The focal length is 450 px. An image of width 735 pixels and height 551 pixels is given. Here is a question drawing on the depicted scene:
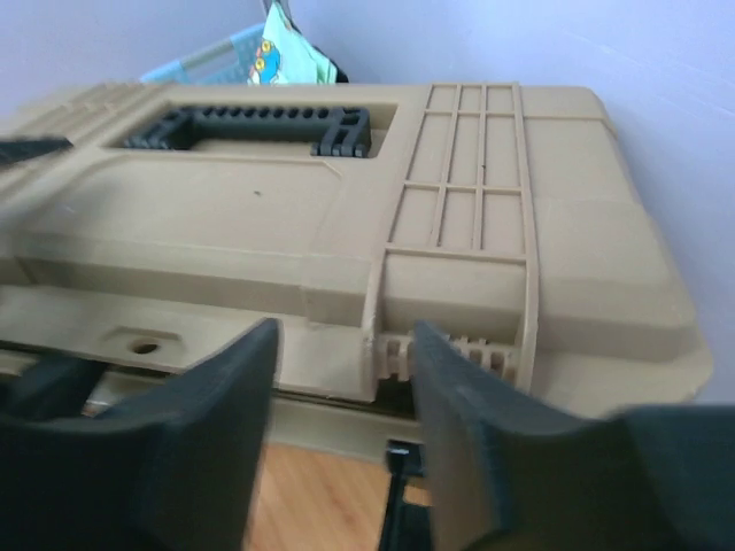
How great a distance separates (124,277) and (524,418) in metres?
0.18

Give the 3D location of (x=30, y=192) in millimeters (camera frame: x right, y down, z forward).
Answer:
(-176, -43, 233)

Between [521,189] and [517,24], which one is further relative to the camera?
[517,24]

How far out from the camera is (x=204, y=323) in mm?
188

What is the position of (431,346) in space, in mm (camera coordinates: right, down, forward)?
(18, 19, 118)

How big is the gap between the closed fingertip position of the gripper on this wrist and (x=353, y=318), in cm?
2.9

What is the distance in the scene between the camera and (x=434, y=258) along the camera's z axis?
17.8 cm

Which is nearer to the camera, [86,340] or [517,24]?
[86,340]

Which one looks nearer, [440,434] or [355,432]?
[440,434]

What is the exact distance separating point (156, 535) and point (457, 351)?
73 mm

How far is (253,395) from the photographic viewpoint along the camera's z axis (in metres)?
0.11

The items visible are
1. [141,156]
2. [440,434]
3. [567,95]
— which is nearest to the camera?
[440,434]

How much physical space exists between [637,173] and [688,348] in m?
0.19

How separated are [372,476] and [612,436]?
37.8cm

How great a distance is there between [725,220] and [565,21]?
16.2 centimetres

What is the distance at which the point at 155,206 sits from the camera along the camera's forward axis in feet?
0.71

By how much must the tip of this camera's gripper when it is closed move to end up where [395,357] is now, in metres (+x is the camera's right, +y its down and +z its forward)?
(0.019, 0.014, 0.026)

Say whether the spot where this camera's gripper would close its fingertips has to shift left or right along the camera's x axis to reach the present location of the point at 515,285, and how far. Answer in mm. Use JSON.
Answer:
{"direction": "right", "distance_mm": 63}

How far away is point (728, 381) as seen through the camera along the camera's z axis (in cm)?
32.1

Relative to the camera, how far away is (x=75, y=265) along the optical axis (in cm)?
20.2

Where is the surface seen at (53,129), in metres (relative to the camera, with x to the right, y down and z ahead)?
(-0.215, -0.100, 0.306)

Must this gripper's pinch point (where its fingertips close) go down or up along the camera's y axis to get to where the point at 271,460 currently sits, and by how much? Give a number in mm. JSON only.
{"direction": "down", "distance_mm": 147}

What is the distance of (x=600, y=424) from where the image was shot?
36 mm

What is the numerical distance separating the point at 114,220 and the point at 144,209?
0.01 meters

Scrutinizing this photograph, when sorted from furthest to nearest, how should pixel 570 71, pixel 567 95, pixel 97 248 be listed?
pixel 570 71, pixel 567 95, pixel 97 248

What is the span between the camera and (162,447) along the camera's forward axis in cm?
6.2

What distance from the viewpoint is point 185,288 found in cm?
19.2
